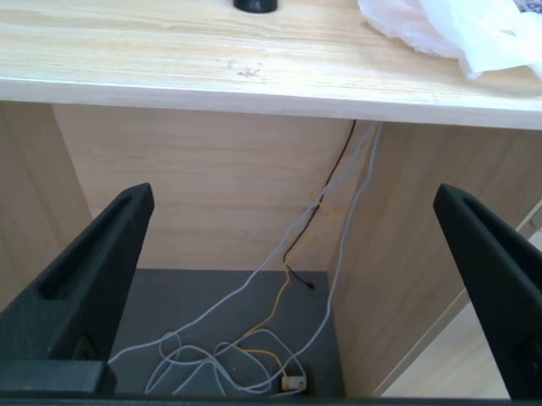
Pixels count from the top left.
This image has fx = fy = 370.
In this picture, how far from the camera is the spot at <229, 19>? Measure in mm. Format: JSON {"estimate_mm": 395}
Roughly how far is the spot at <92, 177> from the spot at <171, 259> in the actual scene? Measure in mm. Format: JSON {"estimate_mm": 384}
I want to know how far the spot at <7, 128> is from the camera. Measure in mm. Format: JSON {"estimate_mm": 657}
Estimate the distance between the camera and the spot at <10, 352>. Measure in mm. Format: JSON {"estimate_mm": 67}
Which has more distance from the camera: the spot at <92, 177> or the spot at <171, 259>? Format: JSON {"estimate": "spot at <171, 259>"}
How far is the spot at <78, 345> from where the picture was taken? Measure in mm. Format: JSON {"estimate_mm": 79}
